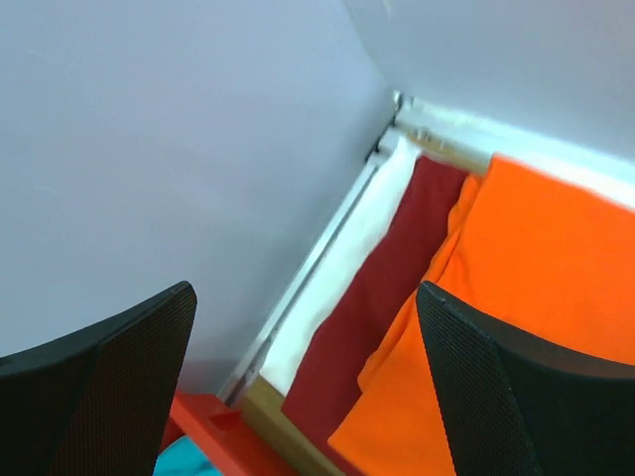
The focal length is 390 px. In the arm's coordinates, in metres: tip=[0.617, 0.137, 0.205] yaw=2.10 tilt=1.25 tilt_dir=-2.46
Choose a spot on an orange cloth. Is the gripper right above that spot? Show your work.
Orange cloth: at (534, 245)
Going straight down, the gripper lands at: (385, 327)
Offset right in the picture: about 0.091 m
Offset up in the picture: about 0.041 m
Picture right, in the arm's axes = (cos(yaw), sin(yaw)) = (cos(2.10), sin(2.10)) = (-0.505, 0.863)
Picture up, in the arm's axes = (-sin(yaw), cos(yaw)) = (-0.863, -0.505)
Move = offset right * picture right + offset up * picture up = 0.091 * (-0.505, 0.863) + 0.041 * (-0.863, -0.505) = (-0.081, 0.058) m
Goal = tip + move = (0.617, 0.137) + (-0.081, 0.058) = (0.536, 0.195) m
Length of the move = sqrt((-0.081)^2 + 0.058^2) = 0.100 m
Lined up (within 0.02 m)? 0.100 >= 0.02, so no
